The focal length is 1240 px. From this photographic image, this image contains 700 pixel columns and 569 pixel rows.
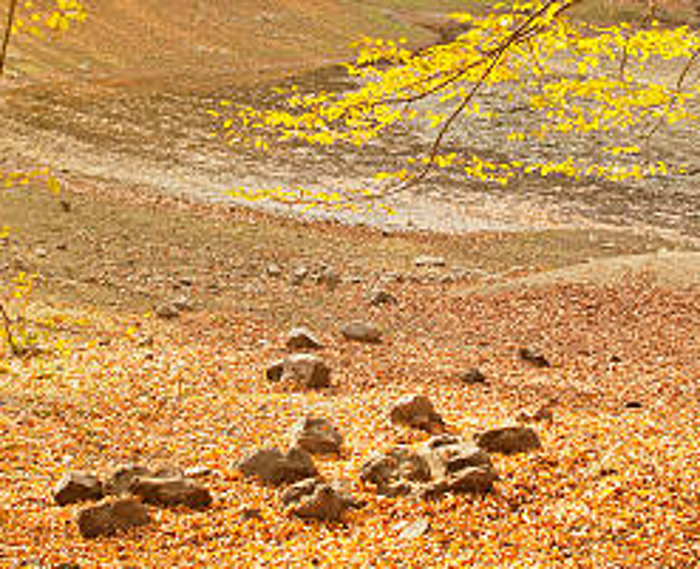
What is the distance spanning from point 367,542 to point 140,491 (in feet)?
4.14

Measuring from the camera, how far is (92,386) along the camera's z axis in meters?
8.44

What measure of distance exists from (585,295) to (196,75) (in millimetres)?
17028

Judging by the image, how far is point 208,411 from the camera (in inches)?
314

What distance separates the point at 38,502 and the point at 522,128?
57.7 feet

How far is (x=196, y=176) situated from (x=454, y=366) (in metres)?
9.57

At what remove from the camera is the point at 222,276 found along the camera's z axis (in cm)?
1284

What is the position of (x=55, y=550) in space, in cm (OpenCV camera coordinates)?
(-129, 116, 551)

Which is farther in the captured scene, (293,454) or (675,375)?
(675,375)

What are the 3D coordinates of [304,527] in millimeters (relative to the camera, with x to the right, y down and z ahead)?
(-210, 1094, 5740)

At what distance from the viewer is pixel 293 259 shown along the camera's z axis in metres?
13.9

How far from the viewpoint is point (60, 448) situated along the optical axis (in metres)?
7.16

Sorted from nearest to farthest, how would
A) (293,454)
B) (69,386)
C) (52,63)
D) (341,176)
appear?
(293,454)
(69,386)
(341,176)
(52,63)

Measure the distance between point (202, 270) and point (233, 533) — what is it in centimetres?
747

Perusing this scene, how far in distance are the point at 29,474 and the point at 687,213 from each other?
1309 cm

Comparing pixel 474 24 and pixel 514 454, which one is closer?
pixel 474 24

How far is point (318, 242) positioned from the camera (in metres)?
14.9

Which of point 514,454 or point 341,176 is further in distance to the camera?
point 341,176

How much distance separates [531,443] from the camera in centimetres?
681

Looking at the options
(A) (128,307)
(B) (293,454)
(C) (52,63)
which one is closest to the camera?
(B) (293,454)

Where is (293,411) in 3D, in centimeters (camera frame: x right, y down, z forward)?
(-37, 81, 804)

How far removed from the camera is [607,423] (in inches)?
298

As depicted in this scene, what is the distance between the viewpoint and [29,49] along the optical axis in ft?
86.5
